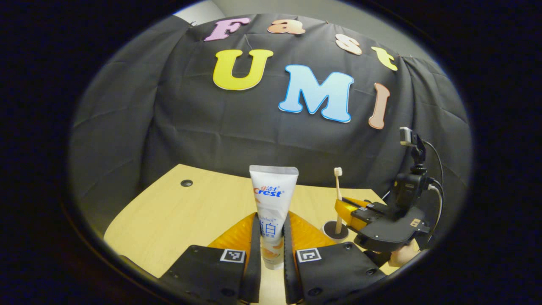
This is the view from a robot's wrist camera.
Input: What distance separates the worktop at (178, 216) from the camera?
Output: I'd say 31.8 centimeters.
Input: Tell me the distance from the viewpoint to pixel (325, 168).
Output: The depth is 77.5 centimeters.
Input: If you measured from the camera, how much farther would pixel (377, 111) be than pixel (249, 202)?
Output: About 13.7 centimeters further away.
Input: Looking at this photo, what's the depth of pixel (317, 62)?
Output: Pixel (317, 62) sits about 59.0 centimeters away.
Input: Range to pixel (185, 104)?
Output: Roughly 67.3 centimeters from the viewpoint.
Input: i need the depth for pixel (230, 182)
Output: Roughly 61.3 centimeters.
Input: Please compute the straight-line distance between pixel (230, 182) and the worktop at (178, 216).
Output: Just about 32.2 centimeters.
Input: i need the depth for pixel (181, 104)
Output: Around 67.1 centimeters.
